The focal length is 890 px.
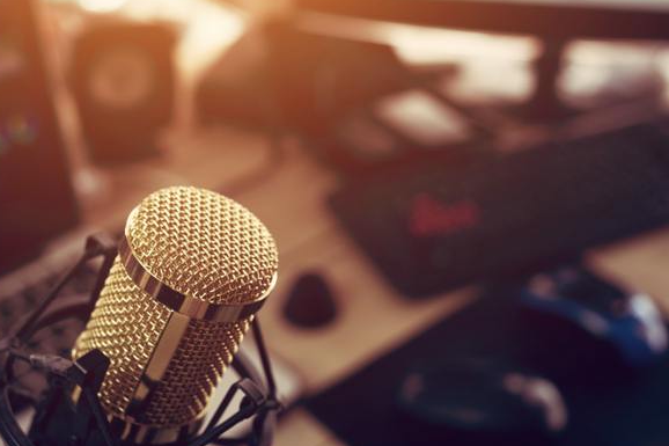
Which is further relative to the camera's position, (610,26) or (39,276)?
(610,26)

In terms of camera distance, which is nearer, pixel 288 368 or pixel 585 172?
pixel 288 368

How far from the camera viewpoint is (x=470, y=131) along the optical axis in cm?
101

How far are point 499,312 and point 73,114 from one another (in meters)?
0.55

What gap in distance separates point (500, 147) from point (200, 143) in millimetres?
350

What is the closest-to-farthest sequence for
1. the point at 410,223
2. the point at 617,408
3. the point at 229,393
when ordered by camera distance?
the point at 229,393 < the point at 617,408 < the point at 410,223

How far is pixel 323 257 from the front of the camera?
2.89ft

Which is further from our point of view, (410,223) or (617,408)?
(410,223)

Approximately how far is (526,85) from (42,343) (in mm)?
730

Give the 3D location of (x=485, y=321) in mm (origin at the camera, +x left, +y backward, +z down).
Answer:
(-135, -804, 88)

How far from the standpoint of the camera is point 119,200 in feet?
3.10

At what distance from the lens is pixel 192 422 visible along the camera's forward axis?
1.21 feet

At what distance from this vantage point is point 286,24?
3.28 ft

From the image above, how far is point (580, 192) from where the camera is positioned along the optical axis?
927 mm

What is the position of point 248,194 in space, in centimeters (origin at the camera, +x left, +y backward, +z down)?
(9, -97, -3)

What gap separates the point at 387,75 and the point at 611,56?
0.37m

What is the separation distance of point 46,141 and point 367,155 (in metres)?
0.34

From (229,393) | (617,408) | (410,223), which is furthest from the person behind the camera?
(410,223)

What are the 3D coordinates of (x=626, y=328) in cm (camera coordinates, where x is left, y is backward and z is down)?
(-24, -74, 9)

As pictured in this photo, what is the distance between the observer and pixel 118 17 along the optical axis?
101 cm

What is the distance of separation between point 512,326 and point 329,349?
0.16 metres

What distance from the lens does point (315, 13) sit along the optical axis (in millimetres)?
957

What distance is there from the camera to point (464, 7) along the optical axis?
0.96 metres
